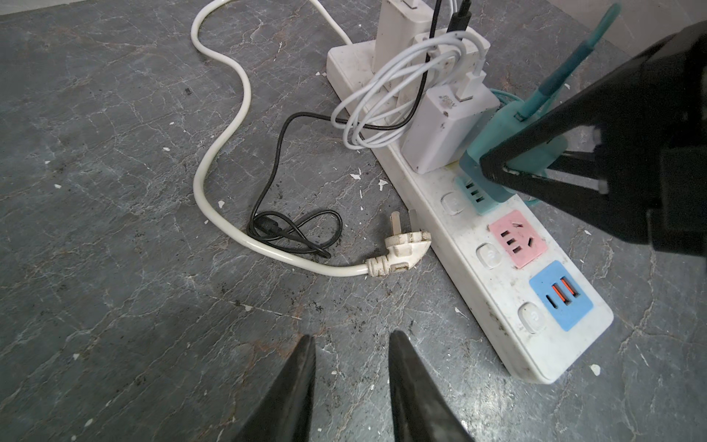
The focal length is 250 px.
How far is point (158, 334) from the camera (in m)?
0.152
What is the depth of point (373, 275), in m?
0.182
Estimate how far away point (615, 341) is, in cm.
19.3
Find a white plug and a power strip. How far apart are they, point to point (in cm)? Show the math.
White plug: at (406, 246), depth ≈ 17.4 cm
Power strip: at (538, 309), depth ≈ 16.3 cm
Gap across the image ≈ 9.3 cm
Depth gap = 17.4 − 16.3 = 1.1 cm
Distance = √(gap across the image² + depth gap²) = √(9.3² + 1.1²) = 9.4 cm
